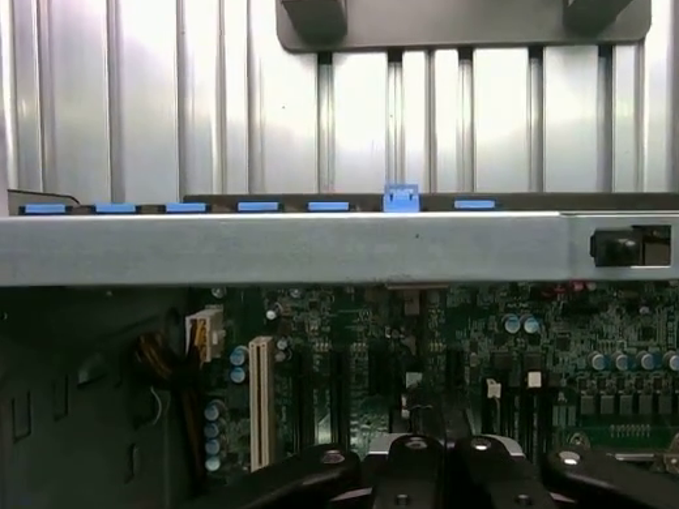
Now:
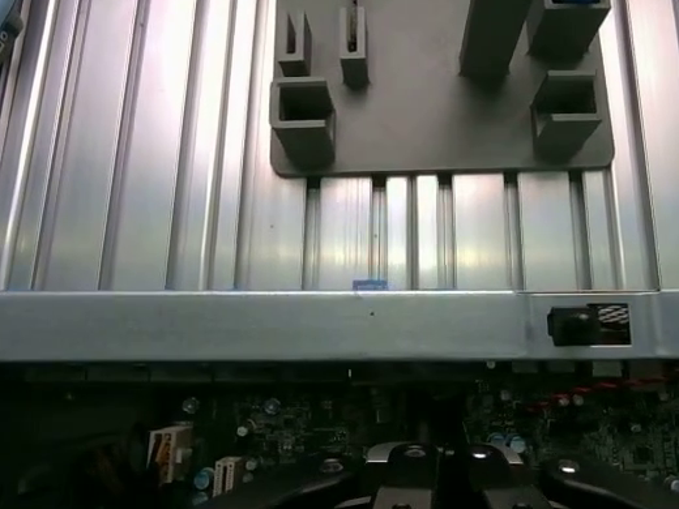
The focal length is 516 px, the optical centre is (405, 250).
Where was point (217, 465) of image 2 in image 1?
[250, 345]
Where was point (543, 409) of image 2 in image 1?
[558, 294]
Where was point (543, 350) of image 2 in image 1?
[585, 271]
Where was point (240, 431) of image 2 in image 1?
[269, 314]
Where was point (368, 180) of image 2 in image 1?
[383, 55]
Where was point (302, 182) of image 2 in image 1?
[312, 57]
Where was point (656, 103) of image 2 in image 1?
out of view
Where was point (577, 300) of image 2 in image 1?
[622, 222]
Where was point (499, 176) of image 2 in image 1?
[523, 50]
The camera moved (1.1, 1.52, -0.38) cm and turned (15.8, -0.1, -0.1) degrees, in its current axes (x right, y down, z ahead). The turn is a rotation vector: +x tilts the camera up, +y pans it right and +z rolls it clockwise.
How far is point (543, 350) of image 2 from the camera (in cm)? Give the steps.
Same point in image 1: (585, 271)
Lens distortion: small
With the camera's turn undone = (585, 271) rotated by (-15.8, 0.1, 0.1) degrees = (595, 419)
Shift in y = 419 - 350 = 69 px
Pixels from centre = 419 - 250 = 169 px
Depth = (focal length * move down - pixels from centre * move ahead) / shift = (516 * 1.52 - 169 * (-0.38)) / 69 = (784.32 - (-64.22)) / 69 = 848.54 / 69 = 12.3 cm
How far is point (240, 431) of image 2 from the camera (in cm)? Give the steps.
Same point in image 1: (269, 314)
Lens distortion: small
With the camera's turn undone = (269, 314) rotated by (-15.8, 0.1, 0.1) degrees = (259, 467)
Shift in y = 467 - 431 = 36 px
Pixels from centre = 467 - 250 = 217 px
Depth = (focal length * move down - pixels from centre * move ahead) / shift = (516 * 1.52 - 217 * (-0.38)) / 36 = (784.32 - (-82.46)) / 36 = 866.78 / 36 = 24.1 cm
